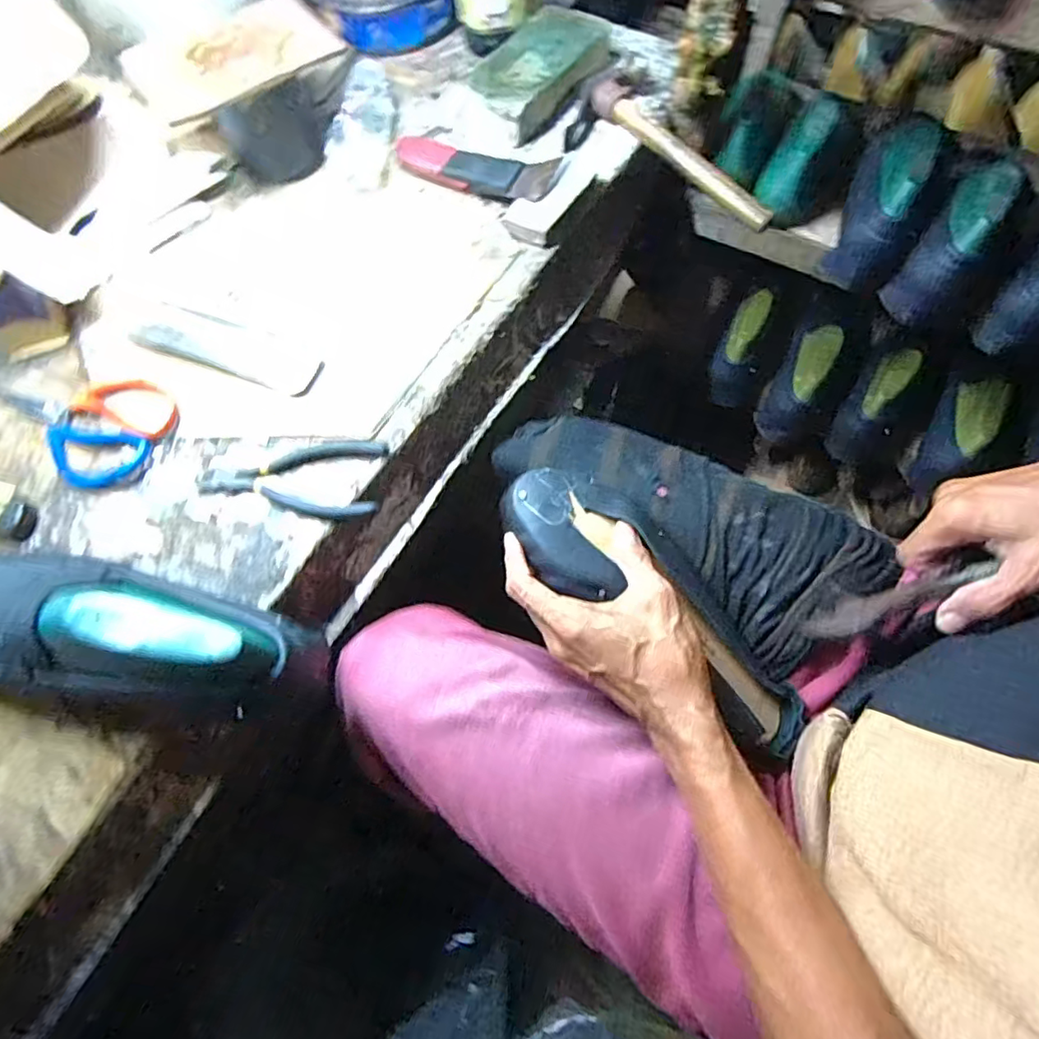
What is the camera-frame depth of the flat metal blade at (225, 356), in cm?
50.2
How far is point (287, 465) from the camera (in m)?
0.452
